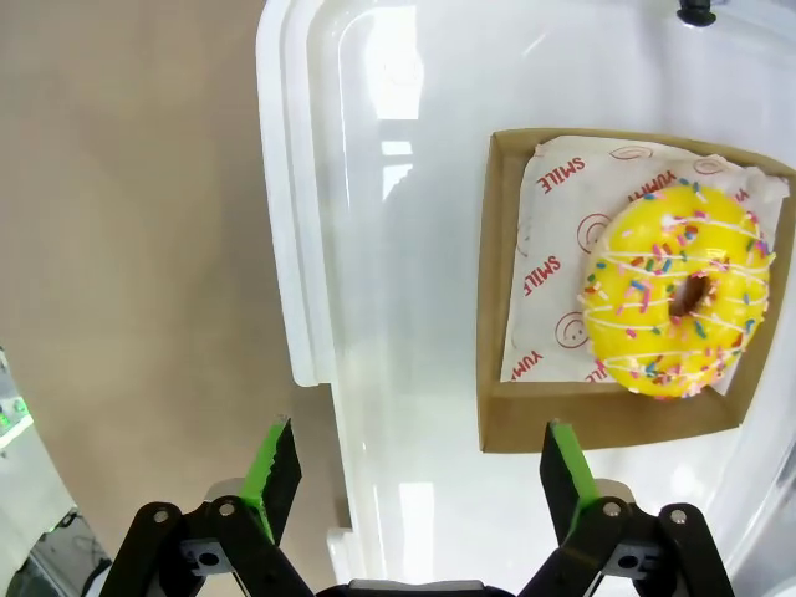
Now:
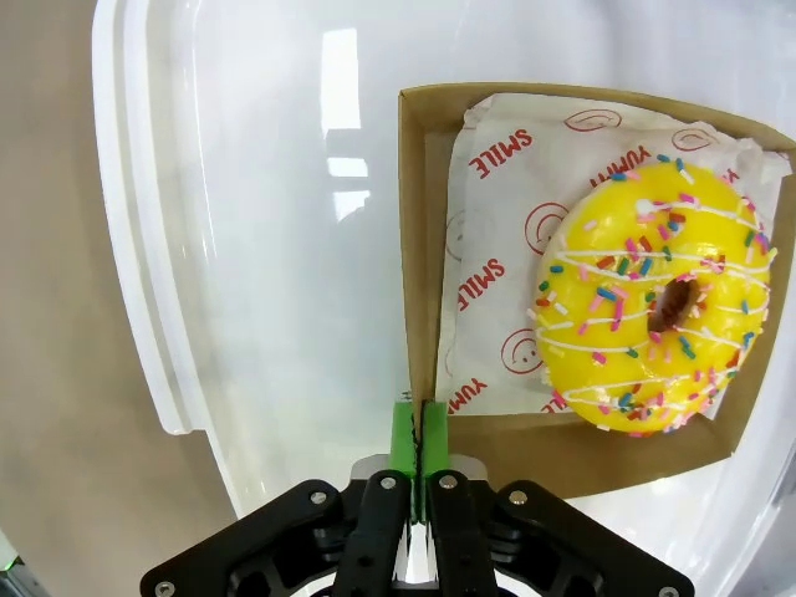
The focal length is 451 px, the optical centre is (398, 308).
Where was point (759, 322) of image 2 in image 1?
[760, 312]
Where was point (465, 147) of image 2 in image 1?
[534, 169]
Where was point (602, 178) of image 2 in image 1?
[637, 195]
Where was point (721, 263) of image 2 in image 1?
[726, 264]
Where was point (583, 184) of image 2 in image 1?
[623, 200]
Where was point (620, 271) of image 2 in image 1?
[647, 268]
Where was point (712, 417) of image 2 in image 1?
[723, 392]
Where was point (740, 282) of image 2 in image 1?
[742, 279]
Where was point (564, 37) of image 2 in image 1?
[611, 84]
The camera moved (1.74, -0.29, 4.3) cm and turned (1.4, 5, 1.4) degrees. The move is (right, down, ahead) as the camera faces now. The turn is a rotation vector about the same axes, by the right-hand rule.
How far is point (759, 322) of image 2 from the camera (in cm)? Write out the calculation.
Same point in image 1: (760, 312)
Lens distortion: too large to triangulate
Depth ≈ 12.1 cm
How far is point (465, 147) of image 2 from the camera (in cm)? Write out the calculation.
Same point in image 1: (534, 169)
Lens distortion: too large to triangulate
Depth ≈ 13.1 cm
